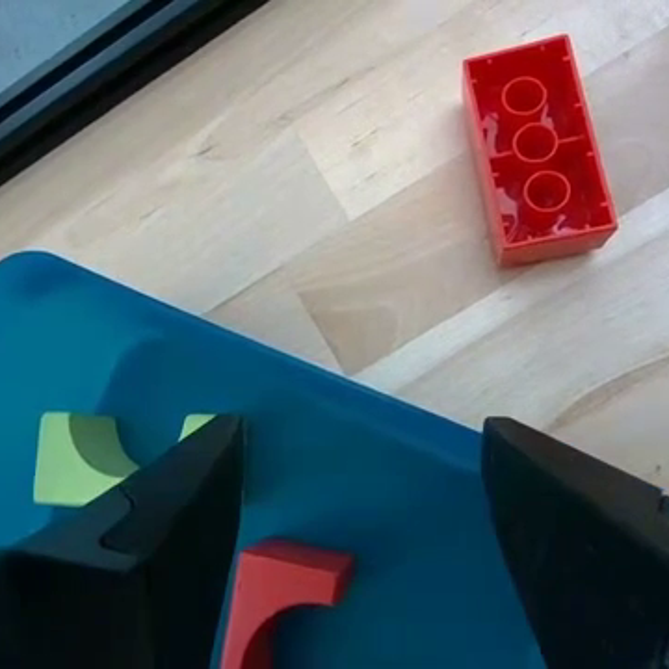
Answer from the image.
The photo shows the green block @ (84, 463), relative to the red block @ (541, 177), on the left.
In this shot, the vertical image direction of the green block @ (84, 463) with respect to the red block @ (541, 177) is down.
